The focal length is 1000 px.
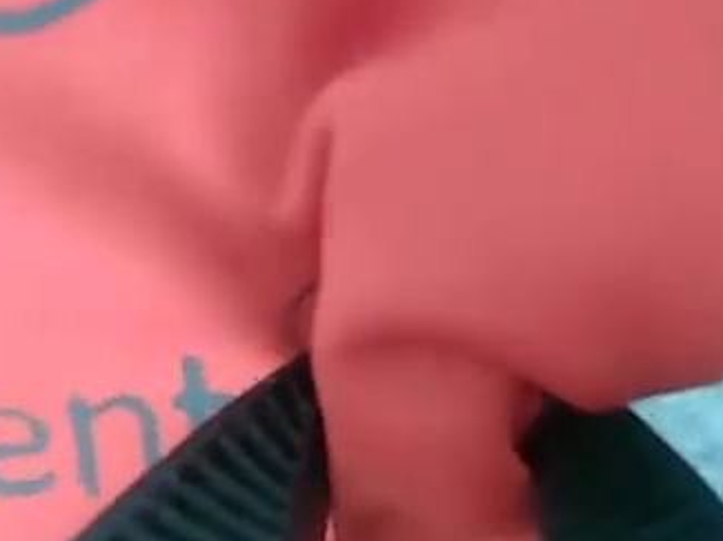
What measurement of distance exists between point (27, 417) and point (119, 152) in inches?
1.61

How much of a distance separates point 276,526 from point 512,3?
5.9cm

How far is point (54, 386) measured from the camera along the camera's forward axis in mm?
141

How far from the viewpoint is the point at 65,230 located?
0.132m

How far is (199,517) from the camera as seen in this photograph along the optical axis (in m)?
0.101

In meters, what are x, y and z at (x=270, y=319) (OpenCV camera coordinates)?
(-0.012, 0.006, 0.134)

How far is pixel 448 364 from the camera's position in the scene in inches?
4.66

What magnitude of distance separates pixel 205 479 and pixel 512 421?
0.035 metres

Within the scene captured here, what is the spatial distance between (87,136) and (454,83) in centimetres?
4.6

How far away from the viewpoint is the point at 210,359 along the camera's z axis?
0.137m

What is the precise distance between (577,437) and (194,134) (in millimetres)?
58

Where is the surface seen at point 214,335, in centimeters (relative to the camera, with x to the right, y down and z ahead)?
(-1.9, 0.8, 13.5)

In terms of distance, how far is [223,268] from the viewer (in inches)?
5.15

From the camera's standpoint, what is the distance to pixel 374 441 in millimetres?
119

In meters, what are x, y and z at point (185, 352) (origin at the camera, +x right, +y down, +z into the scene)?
(-0.023, 0.011, 0.137)

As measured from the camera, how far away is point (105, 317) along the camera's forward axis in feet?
0.447

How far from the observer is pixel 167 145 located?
125 mm
